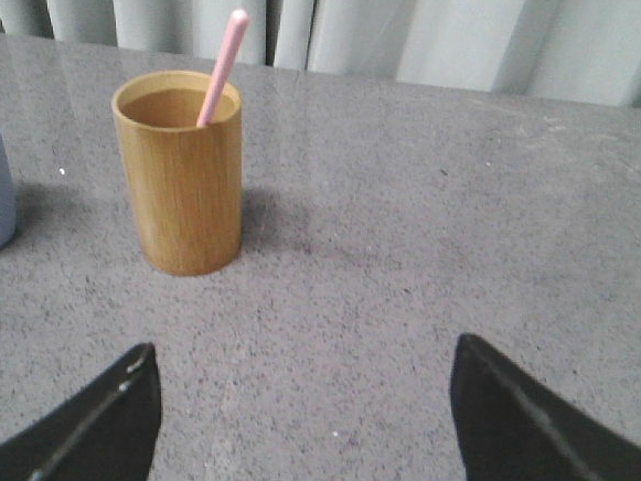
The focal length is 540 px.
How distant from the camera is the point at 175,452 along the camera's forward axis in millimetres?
312

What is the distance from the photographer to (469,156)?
57.9cm

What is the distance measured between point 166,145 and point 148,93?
68 millimetres

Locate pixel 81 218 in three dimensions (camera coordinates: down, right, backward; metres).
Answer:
(-0.018, -0.199, -0.447)

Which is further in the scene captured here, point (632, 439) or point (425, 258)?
point (425, 258)

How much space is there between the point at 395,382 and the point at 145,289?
19.0 cm

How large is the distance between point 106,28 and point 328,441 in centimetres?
62.1

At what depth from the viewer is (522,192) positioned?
0.538 metres

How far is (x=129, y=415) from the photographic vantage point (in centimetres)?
9.3

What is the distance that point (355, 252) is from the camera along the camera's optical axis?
0.451 m

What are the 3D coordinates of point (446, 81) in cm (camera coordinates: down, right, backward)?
(-20.6, 16.2, -70.7)

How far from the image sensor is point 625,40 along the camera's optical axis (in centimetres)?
65.0

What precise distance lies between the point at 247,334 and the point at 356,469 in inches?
4.51

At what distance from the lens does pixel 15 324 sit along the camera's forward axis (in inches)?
14.34

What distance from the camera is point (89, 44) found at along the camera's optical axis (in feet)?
2.234

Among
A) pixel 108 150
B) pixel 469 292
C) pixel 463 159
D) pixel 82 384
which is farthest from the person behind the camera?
pixel 463 159

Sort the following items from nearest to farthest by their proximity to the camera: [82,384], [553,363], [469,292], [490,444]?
[490,444], [82,384], [553,363], [469,292]

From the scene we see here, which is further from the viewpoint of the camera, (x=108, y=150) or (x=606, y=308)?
(x=108, y=150)

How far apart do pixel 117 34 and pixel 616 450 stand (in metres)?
0.746

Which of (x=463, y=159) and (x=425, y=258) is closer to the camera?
(x=425, y=258)

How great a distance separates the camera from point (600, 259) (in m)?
0.473

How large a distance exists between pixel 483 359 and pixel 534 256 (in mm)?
396

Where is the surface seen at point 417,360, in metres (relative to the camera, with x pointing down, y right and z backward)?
(0.082, 0.066, -0.376)
